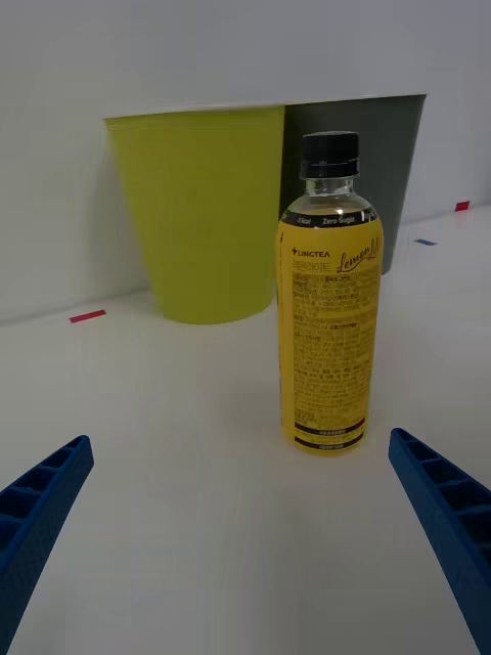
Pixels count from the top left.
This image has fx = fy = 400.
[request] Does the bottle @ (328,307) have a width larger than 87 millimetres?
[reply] Nope
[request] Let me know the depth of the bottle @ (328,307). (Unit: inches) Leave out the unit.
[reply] 9.0
